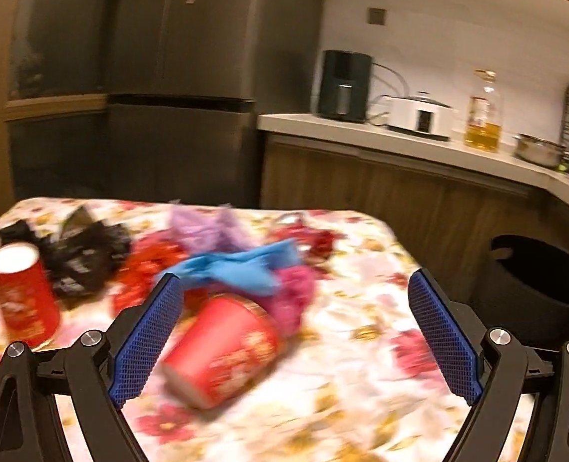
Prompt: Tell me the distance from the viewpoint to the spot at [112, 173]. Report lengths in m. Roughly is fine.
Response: 1.22

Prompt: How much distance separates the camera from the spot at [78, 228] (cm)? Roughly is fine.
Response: 28

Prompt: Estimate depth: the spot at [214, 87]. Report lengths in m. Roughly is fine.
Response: 0.87

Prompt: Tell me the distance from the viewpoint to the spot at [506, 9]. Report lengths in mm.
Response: 871

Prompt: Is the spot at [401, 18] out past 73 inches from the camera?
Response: nope

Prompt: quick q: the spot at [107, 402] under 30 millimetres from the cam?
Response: nope

